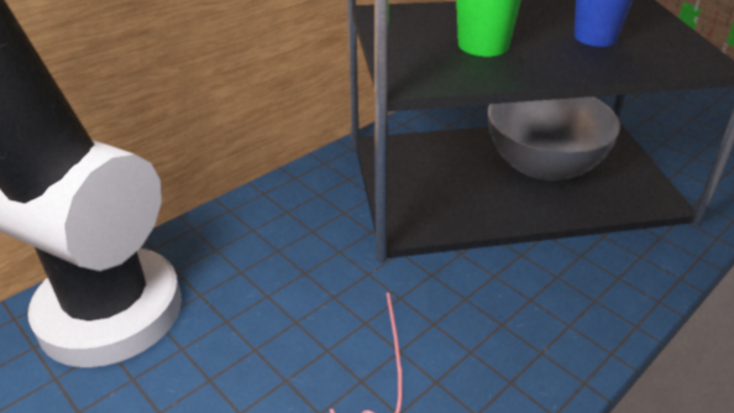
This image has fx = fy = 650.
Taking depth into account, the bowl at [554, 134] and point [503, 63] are 25.4 centimetres apart.
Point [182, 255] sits 75.1 centimetres from the camera.
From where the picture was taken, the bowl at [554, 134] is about 89.0 centimetres away.
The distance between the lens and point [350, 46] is 82.2 centimetres.
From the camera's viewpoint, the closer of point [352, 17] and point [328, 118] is point [352, 17].
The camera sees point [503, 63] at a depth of 67.0 centimetres.
